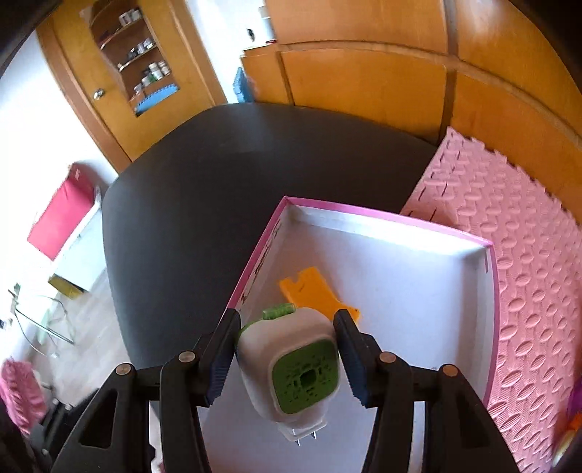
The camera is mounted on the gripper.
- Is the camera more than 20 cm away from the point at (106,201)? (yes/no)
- yes
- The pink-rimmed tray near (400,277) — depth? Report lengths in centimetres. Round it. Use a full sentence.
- Relative to the camera, the pink-rimmed tray near (400,277) sits at a depth of 16 cm.
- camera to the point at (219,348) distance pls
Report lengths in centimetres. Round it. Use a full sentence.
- The depth of the point at (219,348) is 8 cm.
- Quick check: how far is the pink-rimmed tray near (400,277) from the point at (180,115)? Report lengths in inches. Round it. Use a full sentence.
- The pink-rimmed tray near (400,277) and the point at (180,115) sit about 73 in from each other.
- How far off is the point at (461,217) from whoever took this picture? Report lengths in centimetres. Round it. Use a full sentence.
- Relative to the camera, the point at (461,217) sits at a depth of 18 cm.
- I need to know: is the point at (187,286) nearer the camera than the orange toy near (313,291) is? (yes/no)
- no
